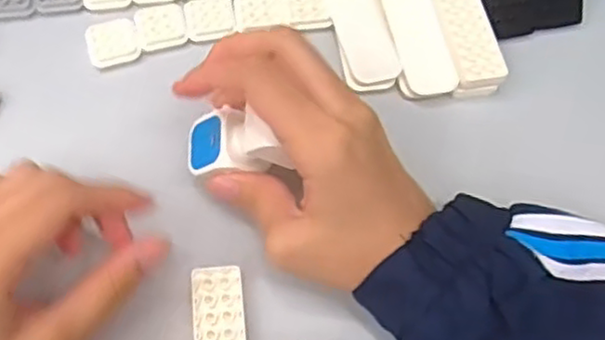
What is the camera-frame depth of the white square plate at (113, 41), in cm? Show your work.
Edge pixels: (86, 49), (138, 36)
True span across the line of sight ≈ 3.0 cm
Span in pixels = √((138 - 86)² + (49 - 36)²) = 54 px
Focal length ≈ 690 px
Distance from the camera = focal length · true span / span in pixels = 690 · 3.0 / 54 = 38.3 cm
